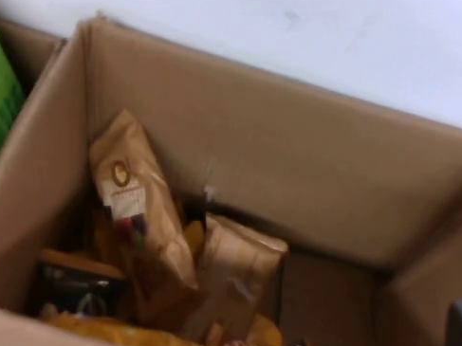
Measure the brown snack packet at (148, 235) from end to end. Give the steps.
True span: about 14.0 cm
Edges: (112, 122), (172, 309)
Span in the image = sqrt((172 - 112)^2 + (309 - 122)^2) = 196 px
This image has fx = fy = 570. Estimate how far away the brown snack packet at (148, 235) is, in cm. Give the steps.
Distance from the camera = focal length * true span / span in the image = 570 * 14.0 / 196 = 40.7 cm
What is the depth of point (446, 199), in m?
0.41
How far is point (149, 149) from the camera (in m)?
0.42
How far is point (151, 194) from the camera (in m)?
0.42
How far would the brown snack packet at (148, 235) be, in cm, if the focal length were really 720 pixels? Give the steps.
Distance from the camera = focal length * true span / span in the image = 720 * 14.0 / 196 = 51.4 cm
